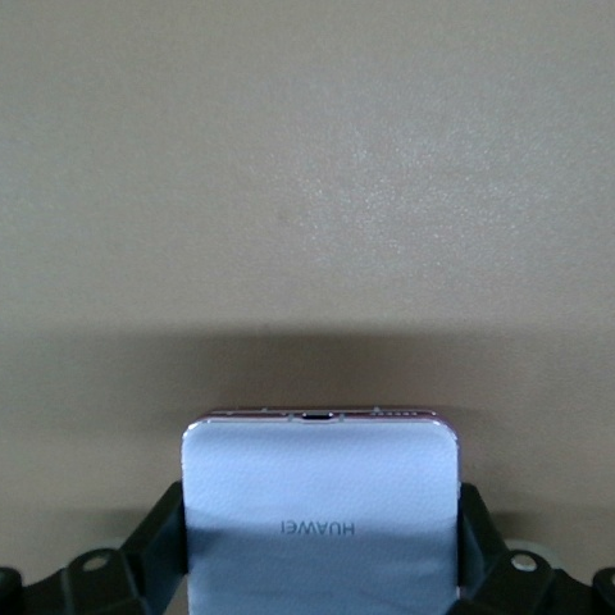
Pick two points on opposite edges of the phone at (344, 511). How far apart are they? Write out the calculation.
Physical size ≈ 7.0 cm
Edge pixels: (186, 511), (456, 511)
Size in the image = 456 - 186 = 270 px
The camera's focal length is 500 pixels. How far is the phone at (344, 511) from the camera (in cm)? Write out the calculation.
Depth = focal length * physical size / size in the image = 500 * 7.0 / 270 = 13.0 cm
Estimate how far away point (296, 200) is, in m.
0.141
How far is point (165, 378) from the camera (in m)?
0.145
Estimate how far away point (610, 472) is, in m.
0.144
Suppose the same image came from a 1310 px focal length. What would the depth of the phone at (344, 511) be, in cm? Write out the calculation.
Depth = focal length * physical size / size in the image = 1310 * 7.0 / 270 = 34.0 cm
